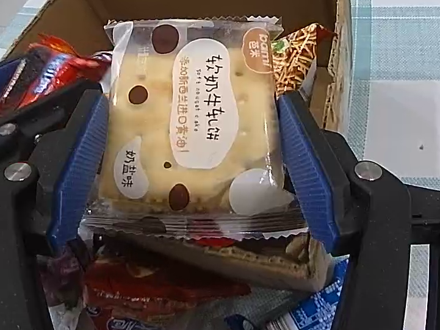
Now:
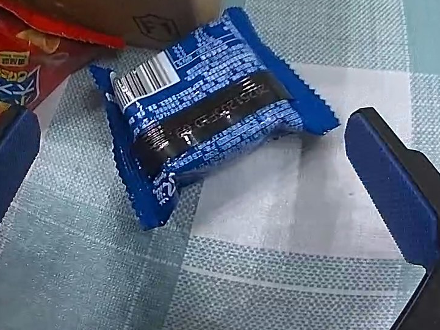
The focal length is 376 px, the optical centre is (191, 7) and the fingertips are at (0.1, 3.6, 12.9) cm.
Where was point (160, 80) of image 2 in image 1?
out of view
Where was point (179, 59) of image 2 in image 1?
[301, 321]
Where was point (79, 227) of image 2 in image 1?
out of view
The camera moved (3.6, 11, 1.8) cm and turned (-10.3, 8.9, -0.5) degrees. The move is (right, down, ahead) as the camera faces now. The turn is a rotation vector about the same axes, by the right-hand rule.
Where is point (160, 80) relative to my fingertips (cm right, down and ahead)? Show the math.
Same point in image 1: out of view, so can't triangulate
Estimated depth ≈ 14.2 cm
Right of the camera = (x - centre x) × depth / focal length = (160 - 191) × 14.2 / 376 = -1.2 cm
Down from the camera = (y - centre y) × depth / focal length = (80 - 7) × 14.2 / 376 = 2.8 cm
From the fingertips = (right, down, depth) - fingertips = (-1.2, 2.8, 14.2) - (0.1, 3.6, 12.9) = (-1.3, -0.8, 1.3) cm
Between the fingers? maybe
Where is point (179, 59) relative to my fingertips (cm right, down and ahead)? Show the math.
Same point in image 1: (301, 321)
Lens distortion: too large to triangulate
Estimated depth ≈ 14.8 cm
Right of the camera = (x - centre x) × depth / focal length = (179 - 191) × 14.8 / 376 = -0.5 cm
Down from the camera = (y - centre y) × depth / focal length = (59 - 7) × 14.8 / 376 = 2.0 cm
From the fingertips = (right, down, depth) - fingertips = (-0.5, 2.0, 14.8) - (0.1, 3.6, 12.9) = (-0.6, -1.6, 1.9) cm
Between the fingers? no
